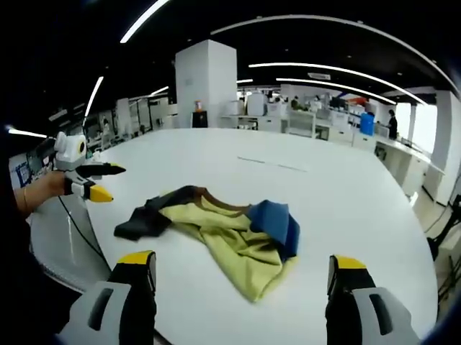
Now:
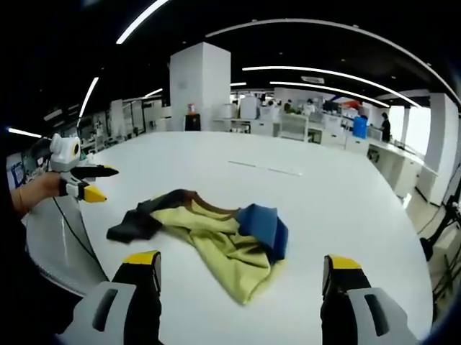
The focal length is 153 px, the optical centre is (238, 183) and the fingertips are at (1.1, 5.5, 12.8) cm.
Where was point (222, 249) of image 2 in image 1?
[233, 246]
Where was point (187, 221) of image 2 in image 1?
[197, 218]
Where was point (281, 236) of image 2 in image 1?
[292, 233]
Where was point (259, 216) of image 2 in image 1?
[271, 212]
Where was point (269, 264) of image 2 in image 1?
[281, 261]
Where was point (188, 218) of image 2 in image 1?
[198, 214]
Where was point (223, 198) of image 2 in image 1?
[232, 194]
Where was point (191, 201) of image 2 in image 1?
[201, 197]
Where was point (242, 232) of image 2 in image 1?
[254, 229]
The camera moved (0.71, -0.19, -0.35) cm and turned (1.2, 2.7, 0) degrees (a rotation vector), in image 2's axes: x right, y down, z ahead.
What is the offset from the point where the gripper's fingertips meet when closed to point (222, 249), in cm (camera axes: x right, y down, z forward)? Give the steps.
Same point in image 1: (233, 246)
Lens distortion: small
With the camera's turn undone = (233, 246) rotated by (-1.2, -2.7, 0) degrees = (226, 250)
Shift in x = 226 - 222 = 4 px, too small to triangulate
Estimated depth ≈ 23.9 cm
Right of the camera ≈ -2.8 cm
Down from the camera ≈ 11.1 cm
From the fingertips = (right, down, depth) - fingertips = (-2.8, 11.1, 23.9) - (1.1, 5.5, 12.8) = (-3.9, 5.6, 11.1) cm
Between the fingers? no
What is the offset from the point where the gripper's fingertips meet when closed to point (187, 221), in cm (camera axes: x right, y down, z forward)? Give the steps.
Same point in image 1: (197, 218)
Lens distortion: small
With the camera's turn undone = (197, 218) rotated by (-1.2, -2.7, 0) degrees = (189, 222)
Shift in x = 189 - 187 = 2 px, too small to triangulate
Estimated depth ≈ 26.9 cm
Right of the camera ≈ -9.6 cm
Down from the camera ≈ 7.1 cm
From the fingertips = (right, down, depth) - fingertips = (-9.6, 7.1, 26.9) - (1.1, 5.5, 12.8) = (-10.7, 1.6, 14.1) cm
Between the fingers? no
